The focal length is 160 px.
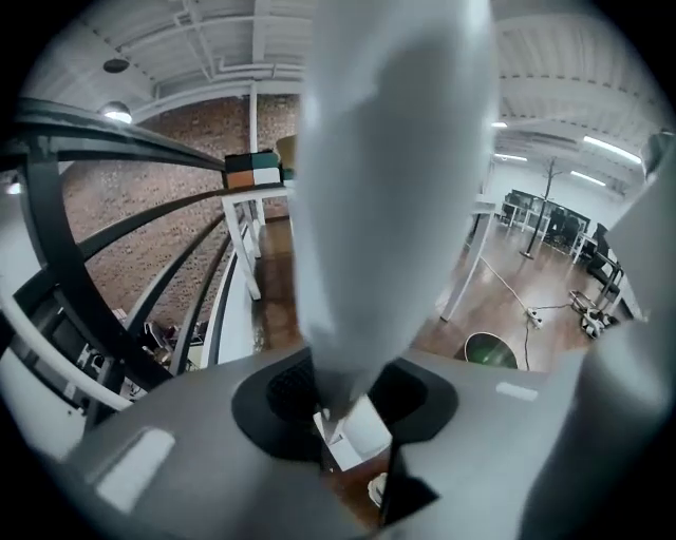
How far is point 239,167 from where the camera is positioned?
0.67 metres

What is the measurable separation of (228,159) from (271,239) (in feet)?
4.44

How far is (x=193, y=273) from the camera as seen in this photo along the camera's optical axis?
2289 mm

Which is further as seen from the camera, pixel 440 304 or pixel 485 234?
pixel 440 304

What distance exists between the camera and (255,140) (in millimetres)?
1900

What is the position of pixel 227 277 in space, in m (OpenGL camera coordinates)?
(-0.710, -0.061, -0.891)

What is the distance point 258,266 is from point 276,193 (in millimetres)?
842

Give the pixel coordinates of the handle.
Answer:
(390, 190)

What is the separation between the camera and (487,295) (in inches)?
44.09

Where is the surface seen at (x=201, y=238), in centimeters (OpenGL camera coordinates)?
(-61.1, 13.1, -57.0)

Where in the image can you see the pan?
(358, 437)

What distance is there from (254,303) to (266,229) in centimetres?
161.9

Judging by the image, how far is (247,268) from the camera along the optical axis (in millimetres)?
913

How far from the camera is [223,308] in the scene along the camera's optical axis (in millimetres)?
690

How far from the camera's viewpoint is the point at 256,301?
102.1 cm

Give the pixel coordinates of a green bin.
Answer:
(488, 349)

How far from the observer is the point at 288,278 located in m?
1.25

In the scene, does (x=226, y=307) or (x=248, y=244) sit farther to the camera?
(x=248, y=244)

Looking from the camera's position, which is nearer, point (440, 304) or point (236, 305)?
point (236, 305)

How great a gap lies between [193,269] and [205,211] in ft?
3.48
